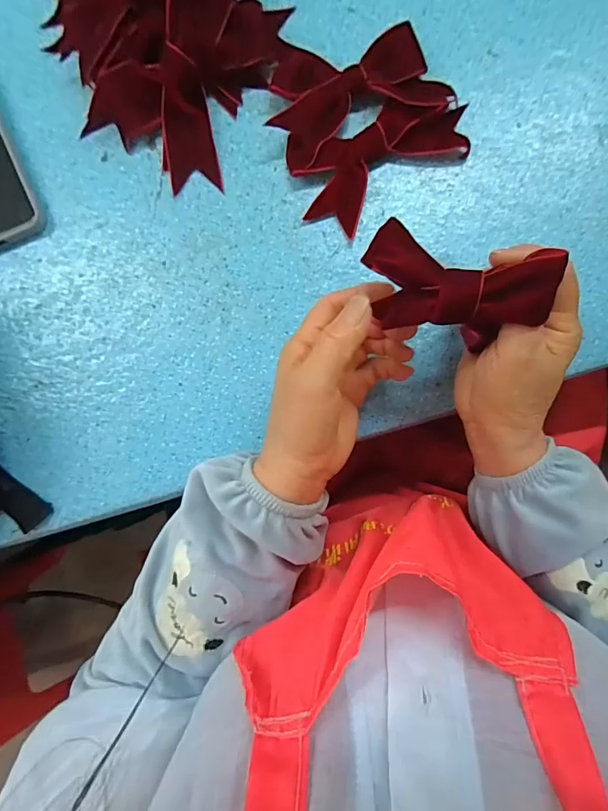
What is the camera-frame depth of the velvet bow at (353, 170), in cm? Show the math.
Edge pixels: (303, 223), (467, 105)
Actual size across the line of sight: about 15.3 cm
Size in pixels = sqrt((467 - 303)^2 + (223 - 105)^2) = 202 px
Focal length: about 430 px
Depth = focal length * actual size / size in pixels = 430 * 15.3 / 202 = 32.6 cm
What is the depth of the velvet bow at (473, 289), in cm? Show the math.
Edge pixels: (361, 260), (556, 296)
Actual size across the line of sight: about 11.2 cm
Size in pixels = sqrt((556 - 361)^2 + (296 - 260)^2) = 198 px
Depth = focal length * actual size / size in pixels = 430 * 11.2 / 198 = 24.3 cm
